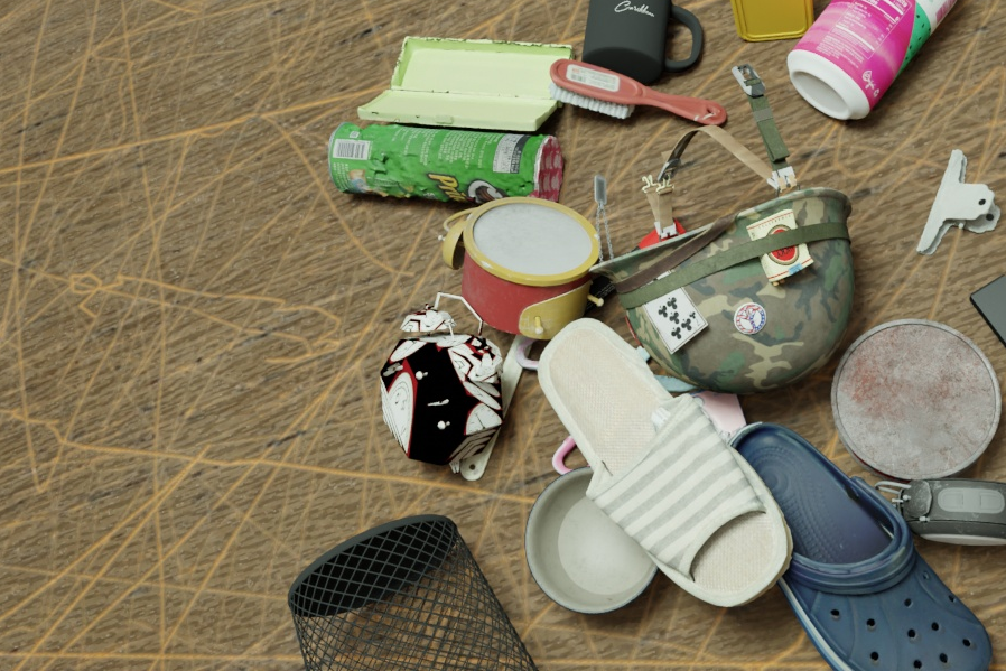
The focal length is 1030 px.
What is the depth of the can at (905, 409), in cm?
83.5
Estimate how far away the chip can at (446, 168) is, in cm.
98.9
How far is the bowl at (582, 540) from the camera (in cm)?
84.9
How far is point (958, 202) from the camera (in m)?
0.870
